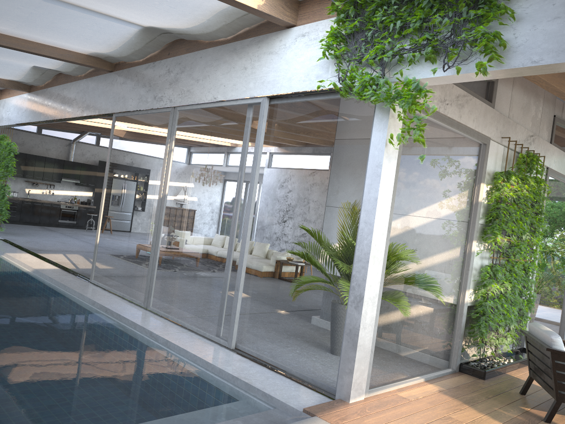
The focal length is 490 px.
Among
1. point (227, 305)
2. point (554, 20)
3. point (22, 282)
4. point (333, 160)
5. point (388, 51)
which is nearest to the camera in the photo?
point (554, 20)

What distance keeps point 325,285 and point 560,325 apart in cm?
569

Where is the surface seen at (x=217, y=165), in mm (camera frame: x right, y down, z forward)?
(-768, -541, 5744)

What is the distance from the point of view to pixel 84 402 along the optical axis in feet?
11.8

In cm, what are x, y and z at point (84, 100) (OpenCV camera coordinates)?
(-352, -198, 872)

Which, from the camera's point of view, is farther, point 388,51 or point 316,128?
point 316,128

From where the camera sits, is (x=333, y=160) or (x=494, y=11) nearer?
(x=494, y=11)

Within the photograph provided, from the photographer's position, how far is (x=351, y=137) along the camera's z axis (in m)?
4.47

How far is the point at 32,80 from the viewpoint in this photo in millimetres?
10234

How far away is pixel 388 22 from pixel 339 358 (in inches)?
114

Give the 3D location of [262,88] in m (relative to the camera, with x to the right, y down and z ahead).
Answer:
(-0.22, -1.34, 5.28)

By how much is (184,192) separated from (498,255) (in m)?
3.87

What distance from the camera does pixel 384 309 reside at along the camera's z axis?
4414 millimetres

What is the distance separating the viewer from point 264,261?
5126 millimetres

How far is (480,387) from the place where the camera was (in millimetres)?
5022

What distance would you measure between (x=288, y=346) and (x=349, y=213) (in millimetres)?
1449

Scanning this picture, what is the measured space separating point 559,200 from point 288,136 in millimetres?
4894

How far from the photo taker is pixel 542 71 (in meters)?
3.38

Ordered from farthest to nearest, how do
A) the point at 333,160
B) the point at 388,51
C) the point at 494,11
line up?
1. the point at 333,160
2. the point at 388,51
3. the point at 494,11

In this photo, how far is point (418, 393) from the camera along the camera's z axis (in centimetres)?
458

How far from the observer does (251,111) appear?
540cm

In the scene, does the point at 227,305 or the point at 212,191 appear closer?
the point at 227,305

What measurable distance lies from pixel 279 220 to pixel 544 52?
2756 mm
